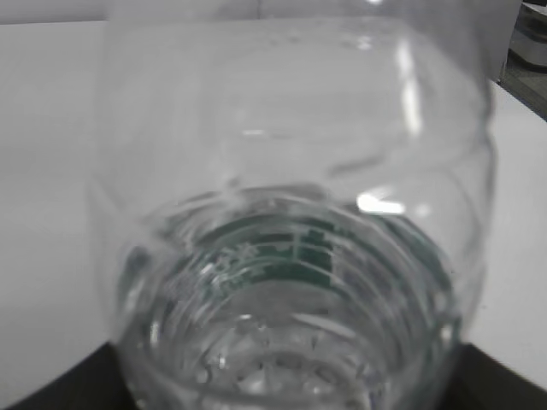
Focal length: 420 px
How much further away from here is the point at (x=33, y=93) than the point at (x=46, y=220), in cm? A rough figure will do. Write numbers in words. Answer: Thirteen centimetres
What distance separates the point at (x=528, y=47) from the point at (x=14, y=367), in cm? A rough figure will do. Write numbers in words. Answer: One hundred eighty-one centimetres
Taking the point at (x=14, y=367) as the reference, how far behind it is the point at (x=528, y=47) in depth, in cm? A rough figure will do. Write numbers in words. Answer: One hundred thirty-eight centimetres
